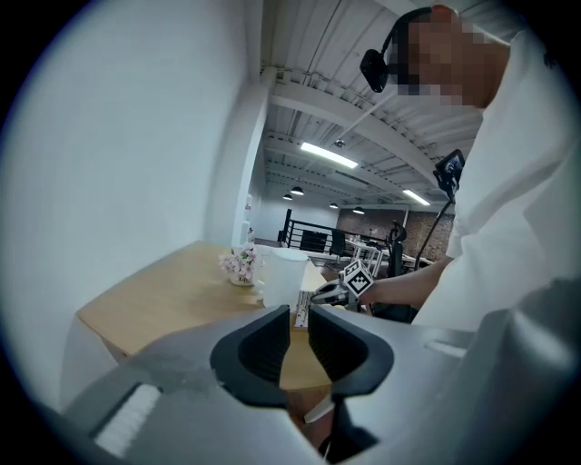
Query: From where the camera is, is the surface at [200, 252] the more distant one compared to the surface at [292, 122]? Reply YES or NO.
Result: NO
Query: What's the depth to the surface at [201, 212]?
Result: It's roughly 1.017 meters from the lens.
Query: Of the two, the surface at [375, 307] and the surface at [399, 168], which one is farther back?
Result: The more distant is the surface at [399, 168].
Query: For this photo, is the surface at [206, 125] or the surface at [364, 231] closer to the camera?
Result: That would be the surface at [206, 125].
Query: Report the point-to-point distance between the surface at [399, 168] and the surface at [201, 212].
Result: Just about 4.035 meters.
